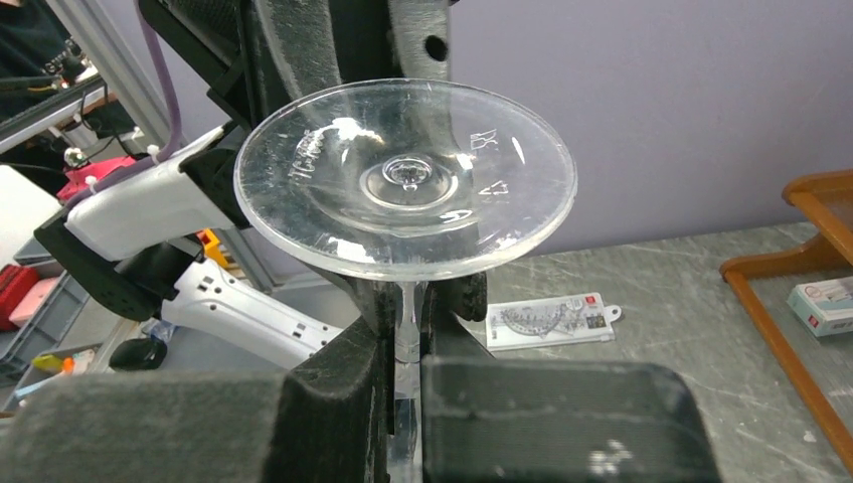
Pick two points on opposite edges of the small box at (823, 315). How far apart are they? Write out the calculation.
Physical size ~ 6.4 cm
Endpoints: (819, 282), (826, 334)
Size in pixels = sqrt((826 - 819)**2 + (334 - 282)**2) = 52 px
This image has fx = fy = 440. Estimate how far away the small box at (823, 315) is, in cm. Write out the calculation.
Distance = focal length * physical size / size in pixels = 440 * 6.4 / 52 = 54.2 cm
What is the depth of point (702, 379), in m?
0.536
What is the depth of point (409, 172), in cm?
10.2
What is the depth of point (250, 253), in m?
0.753
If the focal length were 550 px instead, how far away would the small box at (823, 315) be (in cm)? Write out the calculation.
Distance = focal length * physical size / size in pixels = 550 * 6.4 / 52 = 67.7 cm
